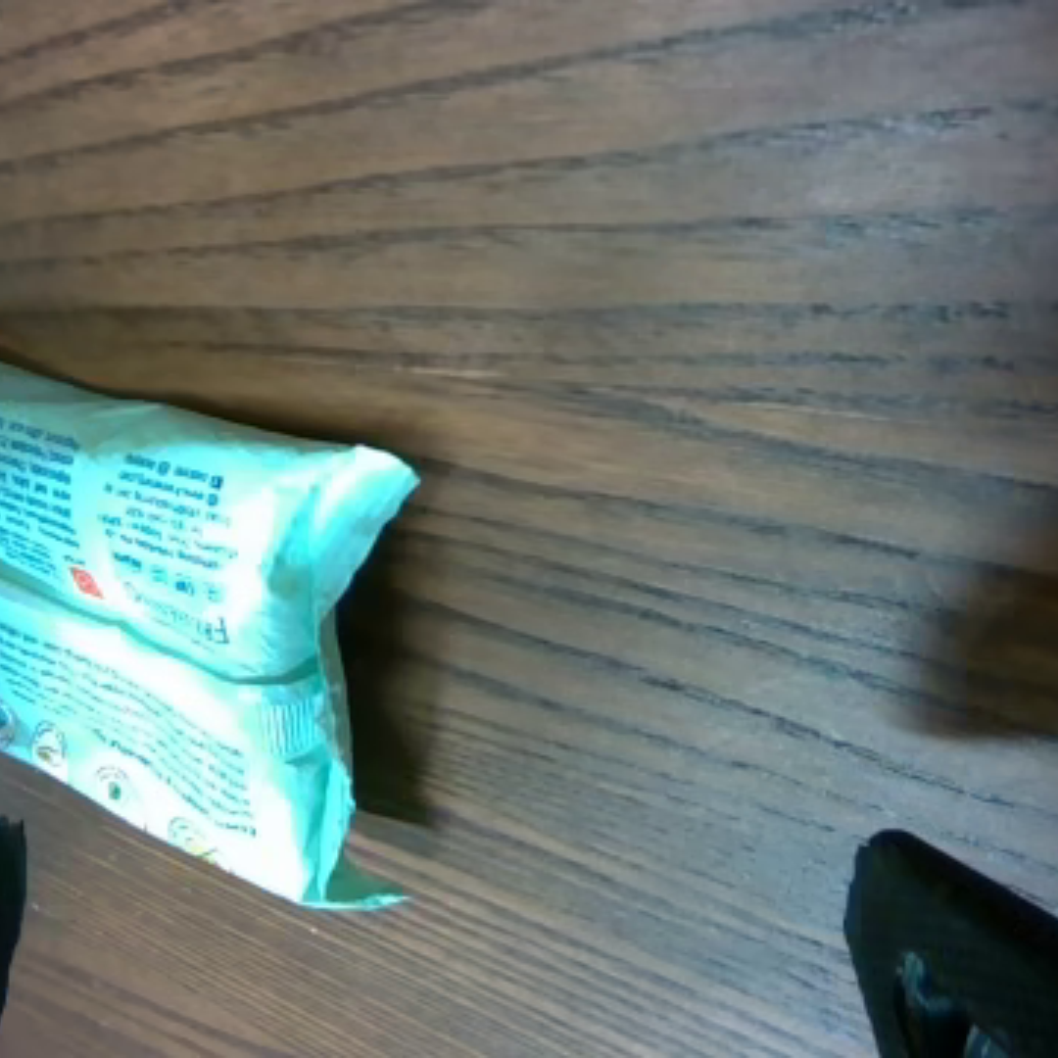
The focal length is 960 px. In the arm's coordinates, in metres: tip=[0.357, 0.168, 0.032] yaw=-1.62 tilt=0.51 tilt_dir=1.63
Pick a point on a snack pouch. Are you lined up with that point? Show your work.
Snack pouch: at (127, 539)
Where the gripper would land: (589, 668)
Gap right in the image ≈ -0.057 m
Gap up in the image ≈ 0.015 m
Image right, in the arm's axes = (cos(yaw), sin(yaw)) = (cos(-1.62), sin(-1.62)) = (-0.049, -0.999)
Image up, in the arm's axes = (-sin(yaw), cos(yaw)) = (0.999, -0.049)
Move = gap right × image right + gap up × image up = -0.057 × (-0.049, -0.999) + 0.015 × (0.999, -0.049) = (0.018, 0.056) m
Target = tip + move = (0.357, 0.168) + (0.018, 0.056) = (0.375, 0.224) m
Distance to move = √(0.018² + 0.056²) = 0.059 m
Lined up (within 0.02 m)? 0.059 ≥ 0.02, so no
